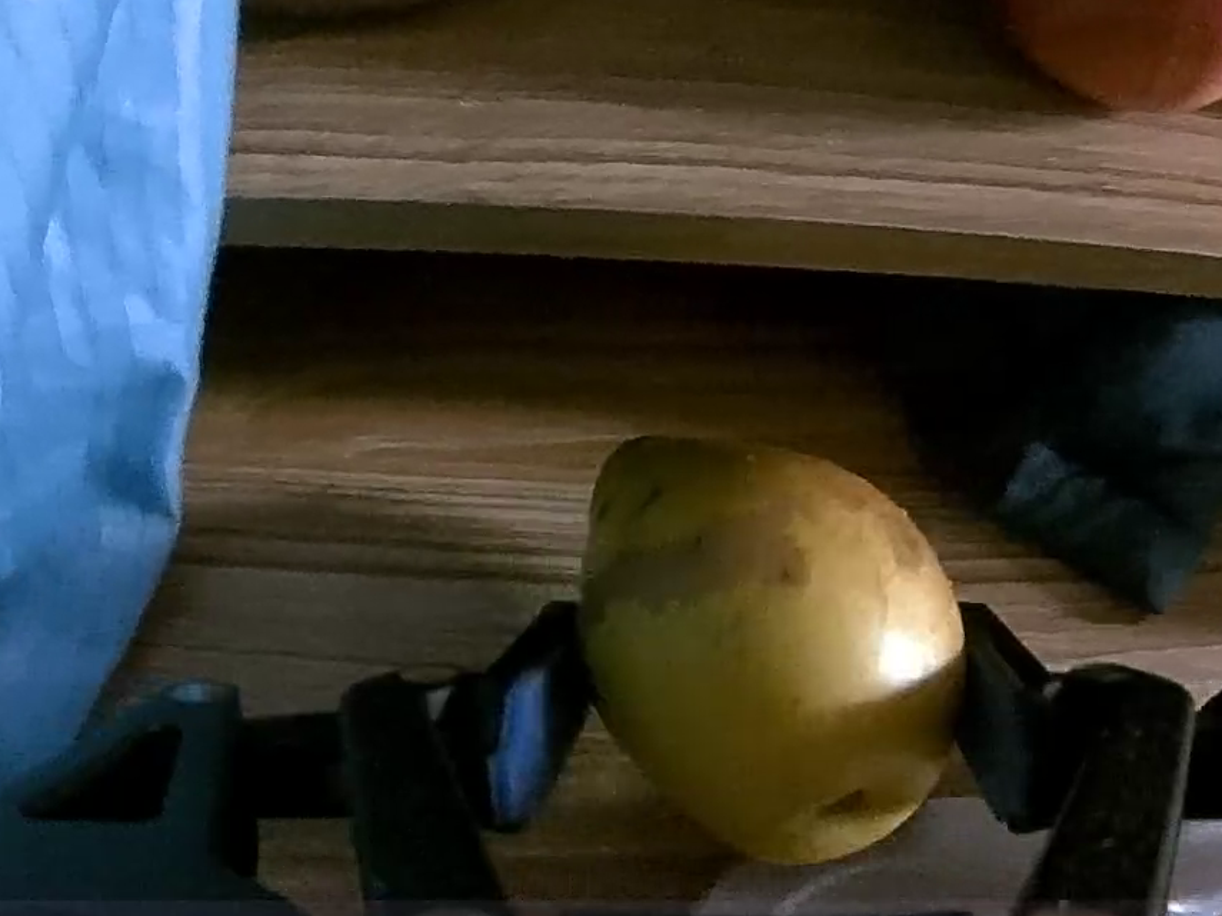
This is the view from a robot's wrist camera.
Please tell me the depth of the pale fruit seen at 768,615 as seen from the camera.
Approximately 4.6 inches.
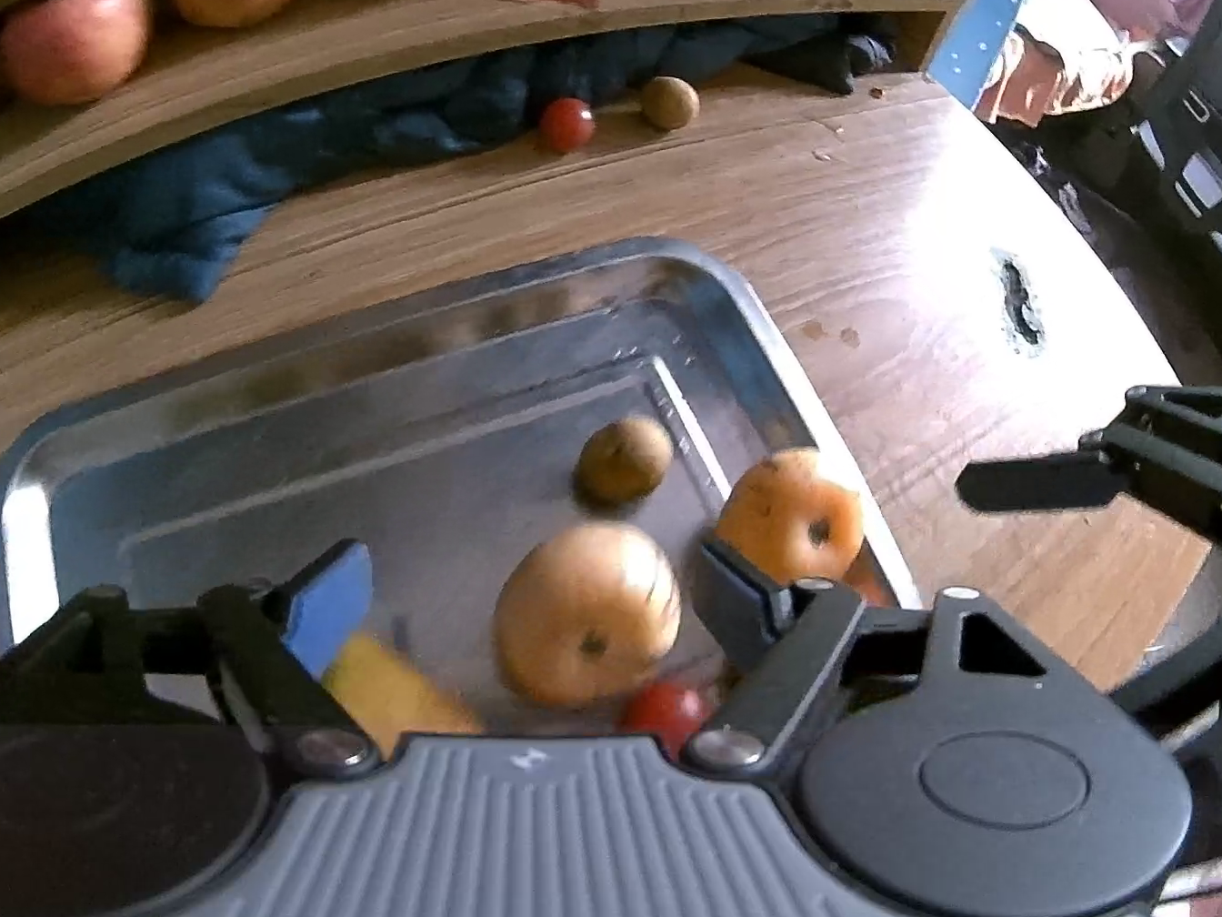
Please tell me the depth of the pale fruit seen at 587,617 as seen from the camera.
Approximately 6.5 inches.
